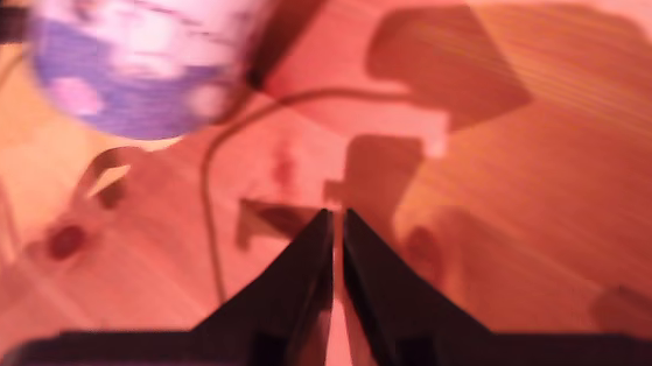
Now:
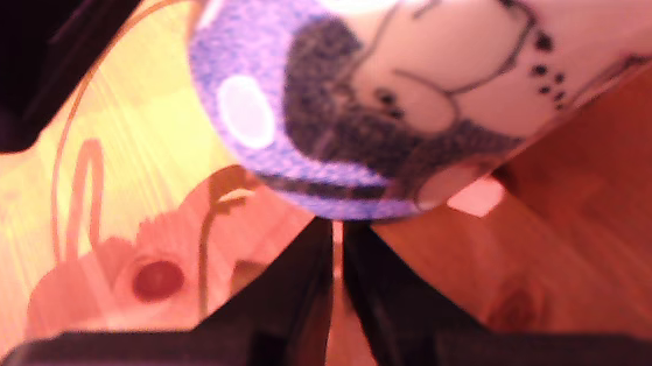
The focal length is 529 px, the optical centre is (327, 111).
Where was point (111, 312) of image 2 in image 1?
[41, 282]
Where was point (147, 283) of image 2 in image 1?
[58, 247]
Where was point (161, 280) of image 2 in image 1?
[69, 240]
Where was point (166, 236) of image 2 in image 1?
[63, 208]
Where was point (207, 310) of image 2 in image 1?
[104, 246]
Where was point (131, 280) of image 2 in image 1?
[46, 249]
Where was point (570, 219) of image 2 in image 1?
[297, 99]
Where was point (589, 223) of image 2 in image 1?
[306, 97]
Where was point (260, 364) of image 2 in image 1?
on the gripper
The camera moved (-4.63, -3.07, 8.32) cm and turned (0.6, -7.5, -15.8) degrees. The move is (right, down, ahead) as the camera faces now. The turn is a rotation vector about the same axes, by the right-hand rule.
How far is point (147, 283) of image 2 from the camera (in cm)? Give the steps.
In image 1: (58, 247)
Lens distortion: small
With the camera's turn undone = (58, 247) rotated by (-0.6, 7.5, 15.8) degrees = (114, 180)
Parallax in y = 180 - 283 = -103 px
Pixels from centre = 180 - 111 = 69 px
Depth = (focal length × move down - pixels from centre × move ahead) / parallax = (529 × (-3.07) - 69 × 8.32) / (-103) = (-1624.03 - 574.08) / (-103) = -2198.11 / (-103) = 21.3 cm
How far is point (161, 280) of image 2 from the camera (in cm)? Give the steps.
In image 1: (69, 240)
Lens distortion: small
With the camera's turn undone = (69, 240) rotated by (-0.6, 7.5, 15.8) degrees = (125, 176)
Parallax in y = 176 - 280 = -104 px
Pixels from centre = 176 - 111 = 65 px
Depth = (focal length × move down - pixels from centre × move ahead) / parallax = (529 × (-3.07) - 65 × 8.32) / (-104) = (-1624.03 - 540.8) / (-104) = -2164.83 / (-104) = 20.8 cm
